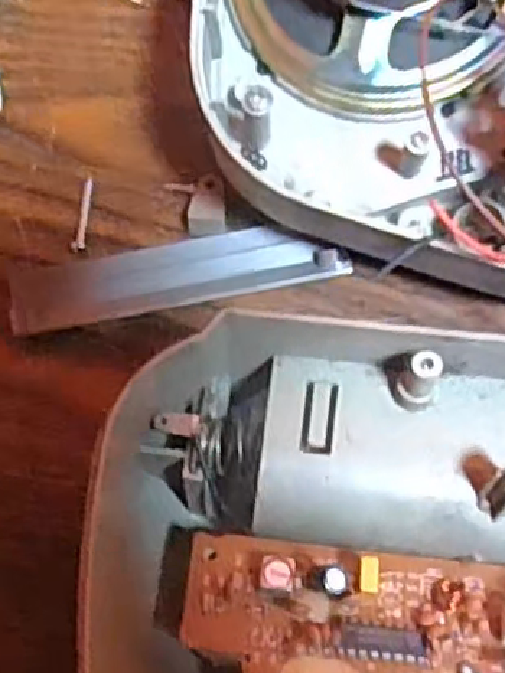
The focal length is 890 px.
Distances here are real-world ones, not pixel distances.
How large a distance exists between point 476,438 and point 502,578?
3.3 cm

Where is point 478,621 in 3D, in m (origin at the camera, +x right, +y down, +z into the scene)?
(0.050, 0.063, 0.193)

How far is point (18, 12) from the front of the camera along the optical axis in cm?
26.3

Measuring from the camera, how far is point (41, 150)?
0.255 meters

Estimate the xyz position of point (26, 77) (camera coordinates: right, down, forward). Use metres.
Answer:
(-0.062, -0.069, 0.260)

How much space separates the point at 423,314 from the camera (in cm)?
24.4

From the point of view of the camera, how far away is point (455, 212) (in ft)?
0.753

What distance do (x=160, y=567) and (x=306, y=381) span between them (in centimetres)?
5.8

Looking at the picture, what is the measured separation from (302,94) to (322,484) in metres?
0.097

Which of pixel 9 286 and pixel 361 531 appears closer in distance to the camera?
pixel 361 531

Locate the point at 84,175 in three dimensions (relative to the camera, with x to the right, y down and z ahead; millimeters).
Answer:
(-46, -42, 254)

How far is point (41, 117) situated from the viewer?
0.846 feet

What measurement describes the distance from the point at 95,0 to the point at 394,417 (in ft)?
0.482

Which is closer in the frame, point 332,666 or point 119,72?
point 332,666

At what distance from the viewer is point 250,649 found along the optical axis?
0.188 metres

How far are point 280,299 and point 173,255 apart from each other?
31mm

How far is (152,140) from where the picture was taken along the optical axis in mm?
257

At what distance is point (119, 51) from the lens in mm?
263

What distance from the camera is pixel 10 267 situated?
0.244m
